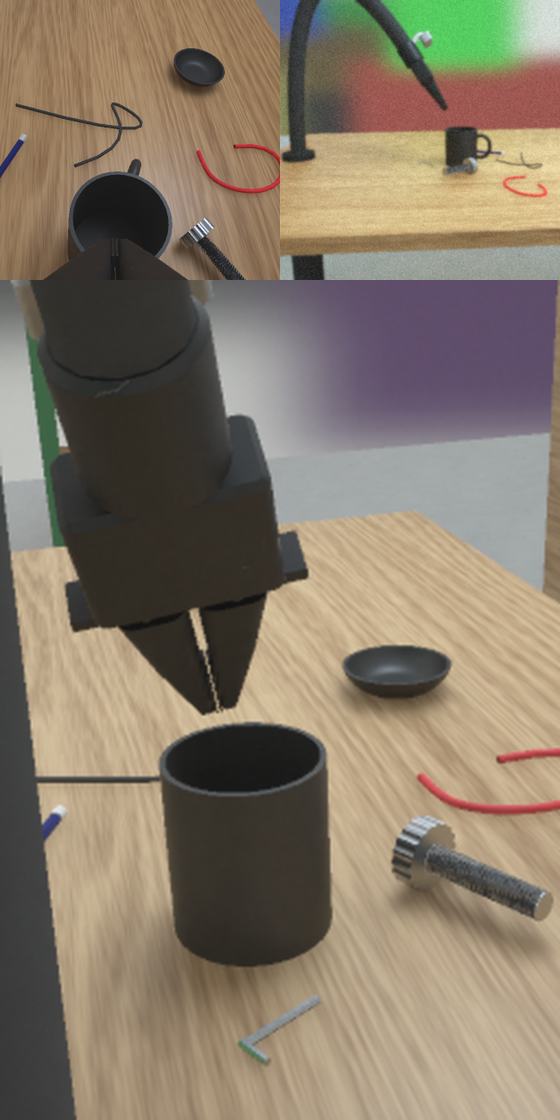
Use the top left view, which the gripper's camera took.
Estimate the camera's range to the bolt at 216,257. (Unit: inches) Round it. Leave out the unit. 11
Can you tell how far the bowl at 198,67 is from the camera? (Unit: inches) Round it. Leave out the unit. 20
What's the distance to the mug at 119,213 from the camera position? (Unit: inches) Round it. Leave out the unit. 12
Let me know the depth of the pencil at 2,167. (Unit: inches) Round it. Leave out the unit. 12
